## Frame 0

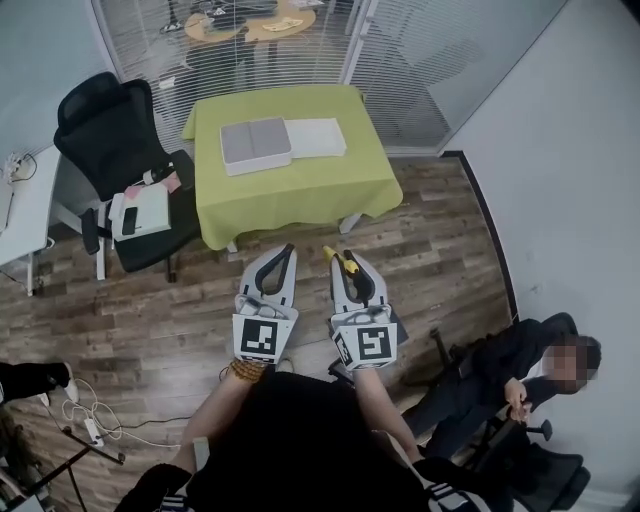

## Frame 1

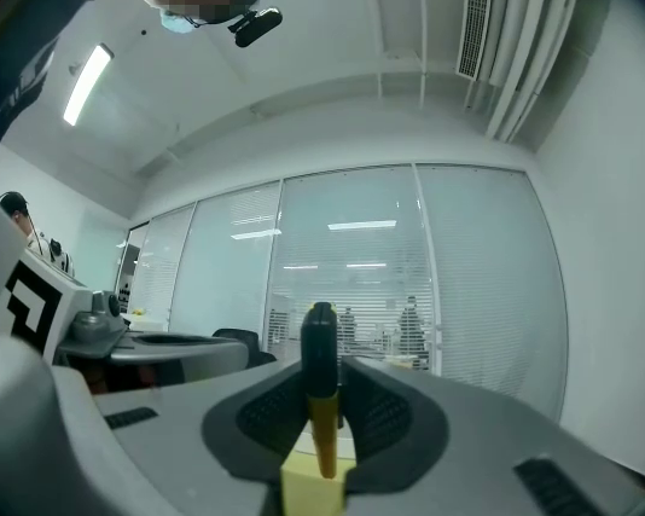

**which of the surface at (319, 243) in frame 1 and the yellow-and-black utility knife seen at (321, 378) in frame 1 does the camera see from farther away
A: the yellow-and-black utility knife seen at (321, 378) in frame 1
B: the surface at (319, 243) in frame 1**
B

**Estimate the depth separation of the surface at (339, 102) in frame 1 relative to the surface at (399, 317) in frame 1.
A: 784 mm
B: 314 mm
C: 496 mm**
A

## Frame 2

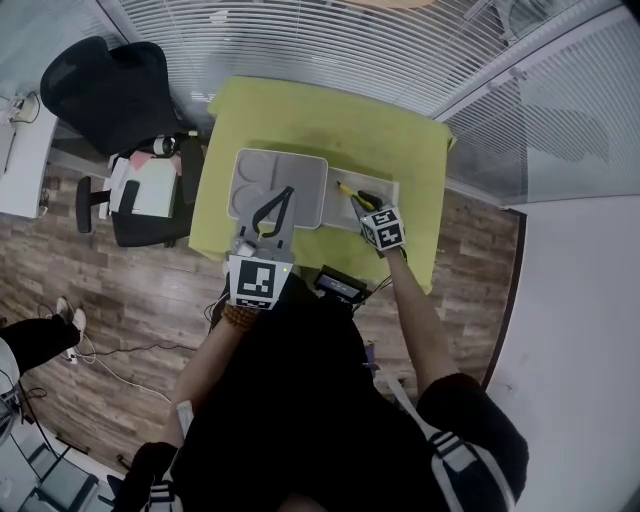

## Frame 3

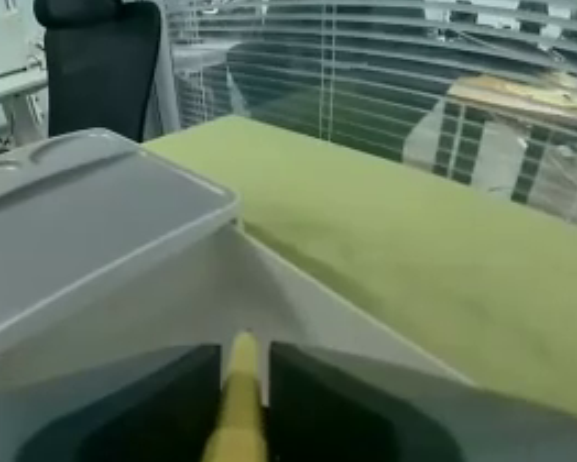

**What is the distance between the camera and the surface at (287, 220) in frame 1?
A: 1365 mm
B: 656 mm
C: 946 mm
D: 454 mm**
A

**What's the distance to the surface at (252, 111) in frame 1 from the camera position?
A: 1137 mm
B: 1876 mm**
B

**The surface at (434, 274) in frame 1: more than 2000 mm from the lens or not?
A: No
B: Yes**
A

